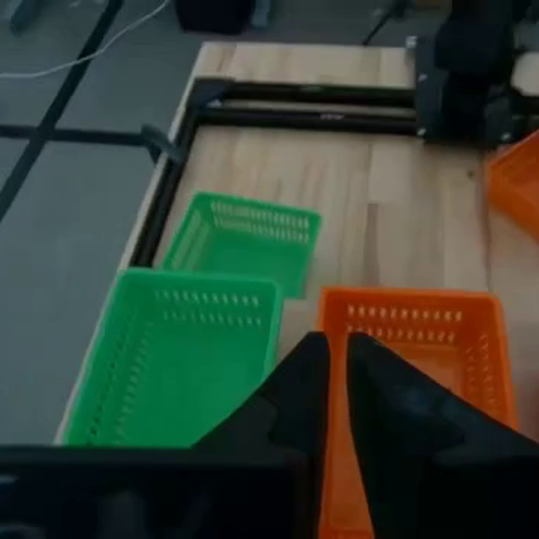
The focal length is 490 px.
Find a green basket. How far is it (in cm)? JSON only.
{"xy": [244, 237], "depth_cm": 57.9}
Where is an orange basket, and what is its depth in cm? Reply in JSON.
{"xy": [437, 327], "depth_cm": 31.8}
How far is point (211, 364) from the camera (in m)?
0.337
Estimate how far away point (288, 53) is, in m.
0.757
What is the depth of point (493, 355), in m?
0.289
